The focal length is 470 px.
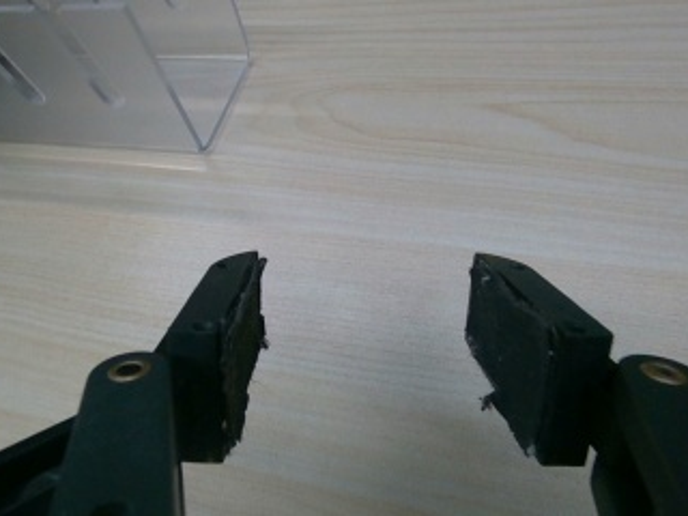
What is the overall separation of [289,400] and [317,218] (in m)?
0.068

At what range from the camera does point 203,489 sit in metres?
0.131

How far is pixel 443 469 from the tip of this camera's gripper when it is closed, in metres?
0.057

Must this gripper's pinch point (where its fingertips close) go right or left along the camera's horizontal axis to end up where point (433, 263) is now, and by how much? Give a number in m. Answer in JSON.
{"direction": "right", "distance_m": 0.026}

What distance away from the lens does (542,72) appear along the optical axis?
19.9cm

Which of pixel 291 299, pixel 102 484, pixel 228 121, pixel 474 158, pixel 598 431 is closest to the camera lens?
pixel 102 484

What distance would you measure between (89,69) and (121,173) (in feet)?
0.155

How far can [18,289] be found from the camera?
0.576 feet

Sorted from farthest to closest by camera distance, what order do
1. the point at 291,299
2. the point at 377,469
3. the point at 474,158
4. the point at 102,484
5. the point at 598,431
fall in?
the point at 474,158, the point at 291,299, the point at 377,469, the point at 598,431, the point at 102,484

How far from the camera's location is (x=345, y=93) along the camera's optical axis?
208 mm

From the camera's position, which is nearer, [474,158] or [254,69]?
[474,158]

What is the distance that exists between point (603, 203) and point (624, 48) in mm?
84

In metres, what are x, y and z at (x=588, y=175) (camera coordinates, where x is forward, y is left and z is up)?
(0.169, -0.087, 0.030)

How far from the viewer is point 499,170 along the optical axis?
6.92 inches

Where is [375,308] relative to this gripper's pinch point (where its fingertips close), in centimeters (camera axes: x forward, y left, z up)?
(4.0, -0.6, -1.0)

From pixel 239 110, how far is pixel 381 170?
3.01 inches

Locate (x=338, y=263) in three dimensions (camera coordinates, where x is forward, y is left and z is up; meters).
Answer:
(0.164, 0.002, -0.002)

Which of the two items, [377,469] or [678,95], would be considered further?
[678,95]

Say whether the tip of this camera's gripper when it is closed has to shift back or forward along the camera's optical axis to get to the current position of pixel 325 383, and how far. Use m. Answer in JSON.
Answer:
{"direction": "forward", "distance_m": 0.030}

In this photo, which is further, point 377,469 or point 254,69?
point 254,69

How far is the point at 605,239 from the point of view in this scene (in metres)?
0.156

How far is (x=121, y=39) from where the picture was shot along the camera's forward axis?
0.496 feet

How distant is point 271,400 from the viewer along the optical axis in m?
0.142

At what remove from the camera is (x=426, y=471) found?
0.416ft

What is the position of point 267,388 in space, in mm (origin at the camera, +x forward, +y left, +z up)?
(144, 24, -40)

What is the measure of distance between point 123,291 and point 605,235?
169 mm

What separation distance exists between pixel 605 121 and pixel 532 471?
0.132 m
